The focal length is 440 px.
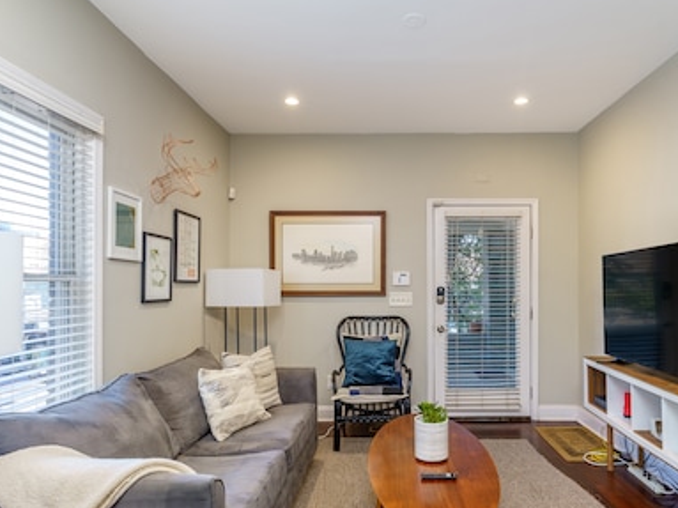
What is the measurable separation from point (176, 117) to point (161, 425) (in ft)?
6.97

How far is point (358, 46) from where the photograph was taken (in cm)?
268

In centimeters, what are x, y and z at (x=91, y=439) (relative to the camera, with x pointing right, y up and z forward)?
(-95, -73, 179)

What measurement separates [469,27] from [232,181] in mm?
2649

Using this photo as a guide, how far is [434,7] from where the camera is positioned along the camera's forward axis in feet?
7.48

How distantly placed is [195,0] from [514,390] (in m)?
3.86

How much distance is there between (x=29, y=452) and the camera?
1.51 metres

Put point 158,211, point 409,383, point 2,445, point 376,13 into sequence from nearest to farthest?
point 2,445
point 376,13
point 158,211
point 409,383

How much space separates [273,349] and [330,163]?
1839 millimetres

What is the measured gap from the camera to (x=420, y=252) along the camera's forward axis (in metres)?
4.14

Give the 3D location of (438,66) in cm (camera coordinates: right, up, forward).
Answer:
(66, 121, 287)

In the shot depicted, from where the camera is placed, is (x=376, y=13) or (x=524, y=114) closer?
(x=376, y=13)

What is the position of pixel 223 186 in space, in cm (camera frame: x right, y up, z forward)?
(-102, 60, 423)

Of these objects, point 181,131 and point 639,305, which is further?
point 181,131

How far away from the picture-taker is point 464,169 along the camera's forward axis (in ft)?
13.6

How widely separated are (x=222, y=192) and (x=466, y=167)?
2279 mm

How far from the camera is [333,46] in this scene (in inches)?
106

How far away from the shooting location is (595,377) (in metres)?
2.98

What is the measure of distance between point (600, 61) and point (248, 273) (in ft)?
9.45

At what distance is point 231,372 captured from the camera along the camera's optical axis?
2794 millimetres

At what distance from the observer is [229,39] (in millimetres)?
2704

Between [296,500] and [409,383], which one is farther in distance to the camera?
[409,383]

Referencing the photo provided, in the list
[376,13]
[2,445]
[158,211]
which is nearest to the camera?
[2,445]
